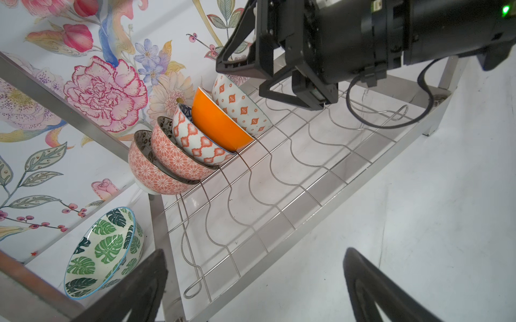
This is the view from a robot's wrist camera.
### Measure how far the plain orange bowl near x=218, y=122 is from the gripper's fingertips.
about 180 mm

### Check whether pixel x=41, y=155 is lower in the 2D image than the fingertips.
no

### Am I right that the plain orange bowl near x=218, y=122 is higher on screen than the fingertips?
yes

